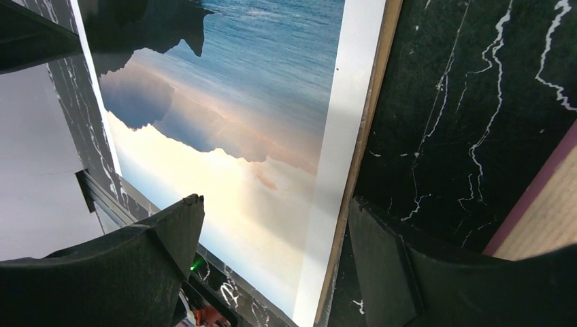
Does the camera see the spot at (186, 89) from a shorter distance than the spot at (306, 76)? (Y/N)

N

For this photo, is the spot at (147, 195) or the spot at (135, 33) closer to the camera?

the spot at (135, 33)

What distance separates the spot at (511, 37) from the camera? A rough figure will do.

9 centimeters

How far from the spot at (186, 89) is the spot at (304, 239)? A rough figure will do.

13 centimeters

